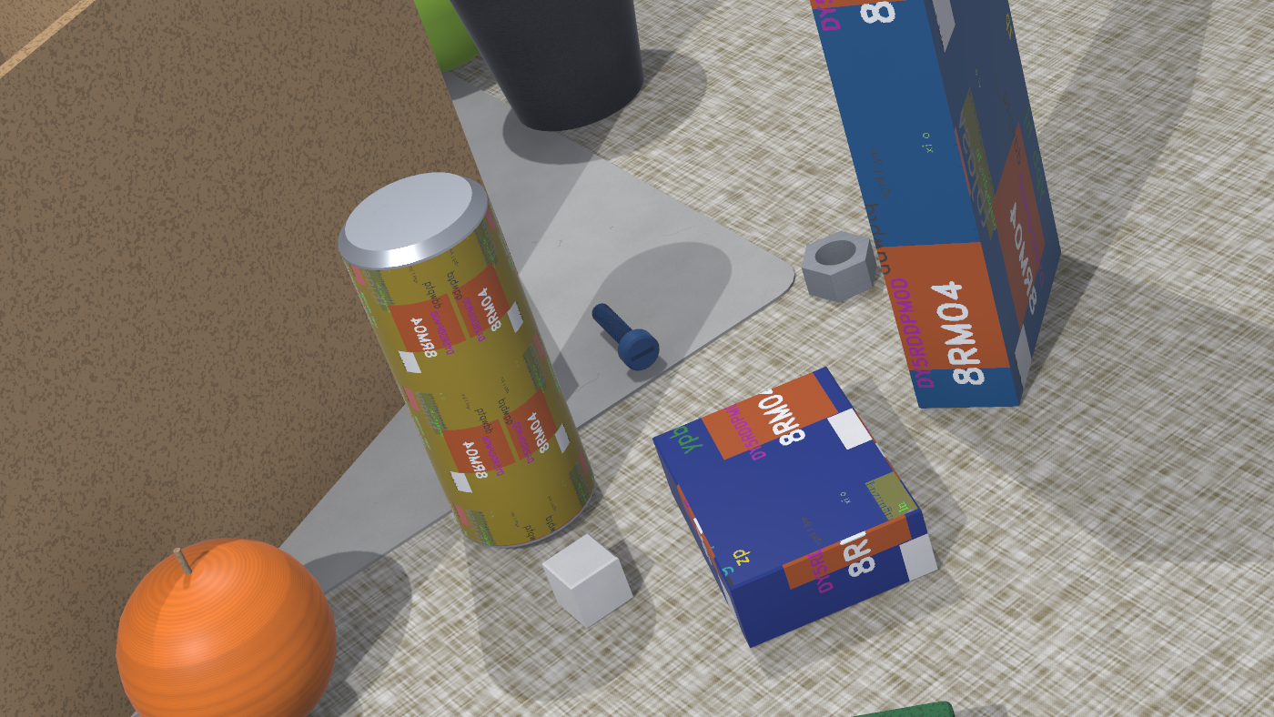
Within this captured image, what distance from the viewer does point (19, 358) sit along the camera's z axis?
75.0 centimetres

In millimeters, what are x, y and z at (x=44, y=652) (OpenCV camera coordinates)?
(-201, 100, 773)

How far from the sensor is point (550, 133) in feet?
3.48

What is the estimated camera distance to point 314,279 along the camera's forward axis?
0.86 m

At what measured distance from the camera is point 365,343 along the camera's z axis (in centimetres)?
89.3

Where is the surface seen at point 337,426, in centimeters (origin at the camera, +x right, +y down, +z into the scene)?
(-11.6, 2.6, 88.4)

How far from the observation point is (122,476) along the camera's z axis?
2.605 ft

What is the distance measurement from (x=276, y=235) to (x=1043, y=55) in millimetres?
355

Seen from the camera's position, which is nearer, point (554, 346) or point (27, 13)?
point (554, 346)

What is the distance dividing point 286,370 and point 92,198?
118 millimetres

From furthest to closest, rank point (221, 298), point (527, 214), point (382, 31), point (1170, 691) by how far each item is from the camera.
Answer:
point (527, 214) → point (382, 31) → point (221, 298) → point (1170, 691)

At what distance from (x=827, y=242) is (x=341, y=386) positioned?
7.81 inches

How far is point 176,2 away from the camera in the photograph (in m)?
0.79

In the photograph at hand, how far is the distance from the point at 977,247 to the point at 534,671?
20.7cm

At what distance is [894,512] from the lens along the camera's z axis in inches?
29.19

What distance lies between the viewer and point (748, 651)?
750 mm

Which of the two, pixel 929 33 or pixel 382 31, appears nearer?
pixel 929 33
